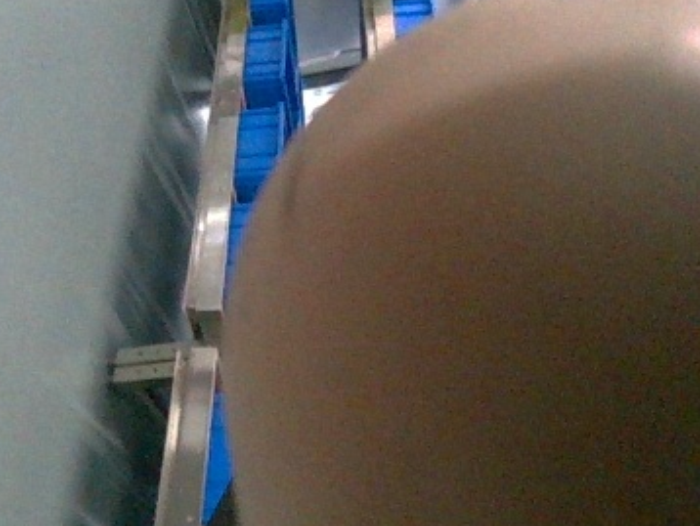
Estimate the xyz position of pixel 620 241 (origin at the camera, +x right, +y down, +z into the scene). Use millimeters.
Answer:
(22, -2, 67)

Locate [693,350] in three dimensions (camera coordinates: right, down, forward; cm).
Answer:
(2.8, 0.7, 6.6)

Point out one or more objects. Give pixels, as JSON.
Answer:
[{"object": "steel shelf", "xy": [214, 247]}]

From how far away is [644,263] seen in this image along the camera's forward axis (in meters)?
0.067

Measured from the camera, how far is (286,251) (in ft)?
0.261

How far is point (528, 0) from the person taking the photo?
0.079 meters

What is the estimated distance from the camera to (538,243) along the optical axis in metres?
0.069

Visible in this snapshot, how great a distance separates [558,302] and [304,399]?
0.026 meters

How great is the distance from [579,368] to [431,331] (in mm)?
13

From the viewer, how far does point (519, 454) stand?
0.228ft

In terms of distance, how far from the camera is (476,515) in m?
0.071

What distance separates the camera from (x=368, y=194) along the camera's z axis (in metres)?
0.074

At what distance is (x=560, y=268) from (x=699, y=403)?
0.016m

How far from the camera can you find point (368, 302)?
0.073m
